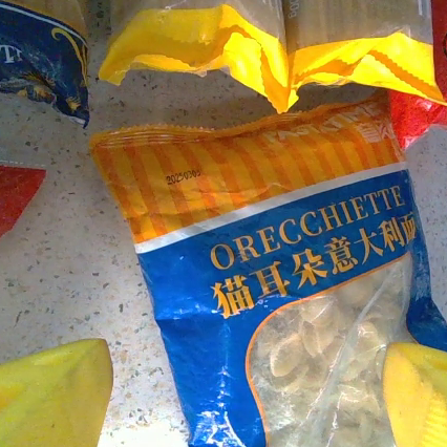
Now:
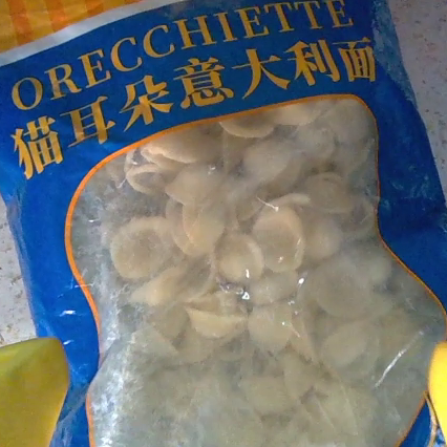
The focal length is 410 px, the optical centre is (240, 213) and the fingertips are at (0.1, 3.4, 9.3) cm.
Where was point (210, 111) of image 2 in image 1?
[348, 275]
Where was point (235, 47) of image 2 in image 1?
[353, 228]
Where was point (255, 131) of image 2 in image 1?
[365, 282]
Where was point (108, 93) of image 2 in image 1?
[281, 259]
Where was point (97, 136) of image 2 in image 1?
[278, 291]
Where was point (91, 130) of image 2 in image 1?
[273, 286]
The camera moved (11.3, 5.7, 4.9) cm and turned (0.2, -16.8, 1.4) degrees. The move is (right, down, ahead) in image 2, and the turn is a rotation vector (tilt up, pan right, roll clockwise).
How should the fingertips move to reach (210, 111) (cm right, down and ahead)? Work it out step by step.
Same point in image 1: (348, 275)
Lens distortion: small
Without the rotation = (348, 275) rotated by (-0.2, 16.8, -1.4) degrees = (494, 280)
Shift in x = 494 - 210 = 284 px
Pixels from centre = 494 - 240 = 254 px
Depth = (focal length · move right - pixels from centre · move ahead) / shift = (410 · 11.3 - 254 · 4.9) / 284 = (4633 - 1244.6) / 284 = 3388.4 / 284 = 11.9 cm
Right of the camera = (x - centre x) · depth / focal length = (210 - 240) · 11.9 / 410 = -0.9 cm
Down from the camera = (y - centre y) · depth / focal length = (111 - 213) · 11.9 / 410 = -3.0 cm
From the fingertips = (right, down, depth) - fingertips = (-0.9, -3.0, 11.9) - (0.1, 3.4, 9.3) = (-1.0, -6.4, 2.6) cm
Would closing now pinch that exact spot? no
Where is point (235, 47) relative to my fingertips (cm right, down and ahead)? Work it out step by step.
Same point in image 1: (353, 228)
Lens distortion: small
Without the rotation = (353, 228) rotated by (-0.2, 16.8, -1.4) degrees = (499, 227)
Shift in x = 499 - 235 = 264 px
Pixels from centre = 499 - 240 = 259 px
Depth = (focal length · move right - pixels from centre · move ahead) / shift = (410 · 11.3 - 259 · 4.9) / 264 = (4633 - 1269.1) / 264 = 3363.9 / 264 = 12.7 cm
Right of the camera = (x - centre x) · depth / focal length = (235 - 240) · 12.7 / 410 = -0.2 cm
Down from the camera = (y - centre y) · depth / focal length = (47 - 213) · 12.7 / 410 = -5.1 cm
From the fingertips = (right, down, depth) - fingertips = (-0.2, -5.1, 12.7) - (0.1, 3.4, 9.3) = (-0.3, -8.5, 3.4) cm
Would closing now pinch that exact spot? no
